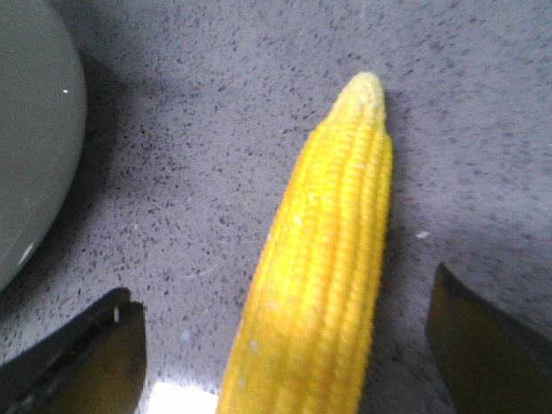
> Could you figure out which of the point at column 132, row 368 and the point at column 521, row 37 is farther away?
point at column 521, row 37
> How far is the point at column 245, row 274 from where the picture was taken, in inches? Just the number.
8.5
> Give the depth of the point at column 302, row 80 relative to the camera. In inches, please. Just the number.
9.7
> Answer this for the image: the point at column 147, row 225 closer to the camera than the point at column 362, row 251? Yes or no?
No.
